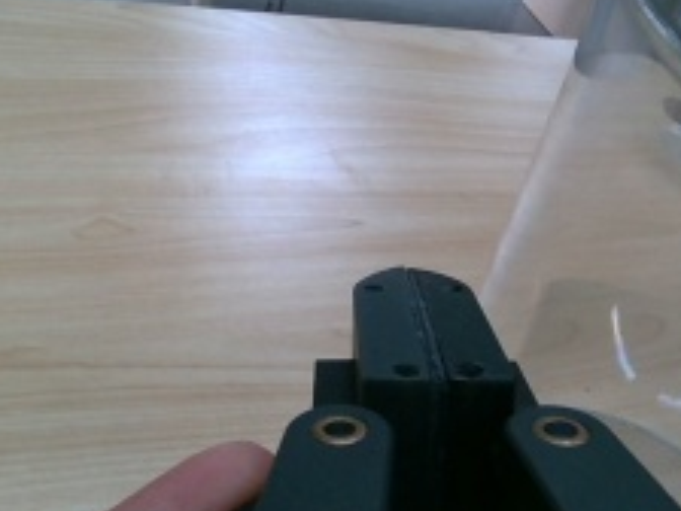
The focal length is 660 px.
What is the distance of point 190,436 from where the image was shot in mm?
195

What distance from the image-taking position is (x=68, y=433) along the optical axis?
188 millimetres

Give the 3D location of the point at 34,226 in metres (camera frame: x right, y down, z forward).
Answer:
(-0.112, -0.010, 0.243)

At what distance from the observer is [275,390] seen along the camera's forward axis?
0.693 feet

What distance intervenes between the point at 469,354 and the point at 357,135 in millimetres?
256

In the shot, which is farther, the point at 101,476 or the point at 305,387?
the point at 305,387

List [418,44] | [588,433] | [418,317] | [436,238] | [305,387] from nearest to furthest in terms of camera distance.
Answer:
1. [588,433]
2. [418,317]
3. [305,387]
4. [436,238]
5. [418,44]

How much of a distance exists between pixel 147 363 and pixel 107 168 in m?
0.10

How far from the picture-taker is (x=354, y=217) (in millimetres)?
281

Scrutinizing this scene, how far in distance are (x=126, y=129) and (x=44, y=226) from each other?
0.07 metres

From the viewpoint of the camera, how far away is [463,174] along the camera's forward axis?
32.1 cm

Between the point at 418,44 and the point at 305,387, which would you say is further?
the point at 418,44

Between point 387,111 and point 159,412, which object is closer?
point 159,412

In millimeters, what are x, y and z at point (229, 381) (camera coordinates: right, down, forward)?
(-36, 41, 211)

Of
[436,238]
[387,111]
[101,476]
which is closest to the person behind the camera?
[101,476]

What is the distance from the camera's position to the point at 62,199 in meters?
0.26

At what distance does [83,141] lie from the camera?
28.3cm

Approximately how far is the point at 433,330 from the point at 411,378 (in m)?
0.01

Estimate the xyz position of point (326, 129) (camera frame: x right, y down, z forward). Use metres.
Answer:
(-0.007, -0.061, 0.325)

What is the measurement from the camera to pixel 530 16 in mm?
2193

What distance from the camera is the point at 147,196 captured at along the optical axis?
0.27 m

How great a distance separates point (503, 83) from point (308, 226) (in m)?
0.19

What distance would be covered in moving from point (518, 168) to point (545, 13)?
1.97 meters
